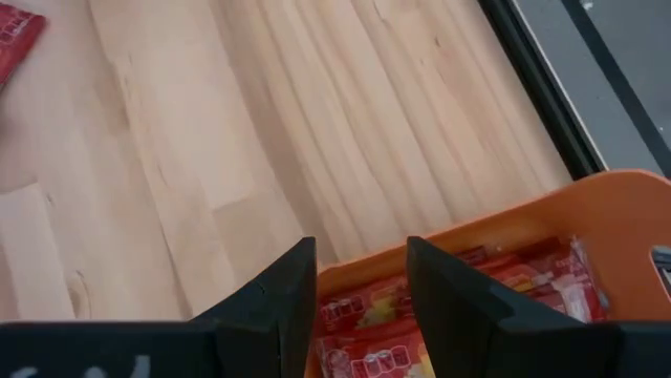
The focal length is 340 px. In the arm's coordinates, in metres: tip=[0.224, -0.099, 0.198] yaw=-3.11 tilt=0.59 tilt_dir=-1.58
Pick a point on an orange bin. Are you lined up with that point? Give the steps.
Orange bin: pixel (611, 210)
Going straight down, the gripper lands at: (343, 260)
Error right in the image ≈ 0.196 m
Error up in the image ≈ 0.037 m
Image right, in the arm's axes = (cos(yaw), sin(yaw)) = (cos(-3.11), sin(-3.11)) = (-1.000, -0.032)
Image up, in the arm's axes = (-sin(yaw), cos(yaw)) = (0.032, -1.000)
Move = error right · image right + error up · image up = 0.196 · (-1.000, -0.032) + 0.037 · (0.032, -1.000) = (-0.195, -0.043) m
Target = tip + move = (0.224, -0.099) + (-0.195, -0.043) = (0.029, -0.142) m
Distance to move = √((-0.195)² + (-0.043)²) = 0.200 m
Lined up (within 0.02 m)? 0.200 ≥ 0.02, so no
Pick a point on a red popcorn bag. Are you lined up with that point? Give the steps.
Red popcorn bag: pixel (22, 24)
Going straight down, the gripper lands at: (343, 260)
Error right in the image ≈ -0.312 m
Error up in the image ≈ 0.227 m
Image right, in the arm's axes = (cos(yaw), sin(yaw)) = (cos(-3.11), sin(-3.11)) = (-1.000, -0.032)
Image up, in the arm's axes = (-sin(yaw), cos(yaw)) = (0.032, -1.000)
Move = error right · image right + error up · image up = -0.312 · (-1.000, -0.032) + 0.227 · (0.032, -1.000) = (0.319, -0.217) m
Target = tip + move = (0.224, -0.099) + (0.319, -0.217) = (0.543, -0.316) m
Distance to move = √(0.319² + (-0.217)²) = 0.386 m
Lined up (within 0.02 m)? 0.386 ≥ 0.02, so no
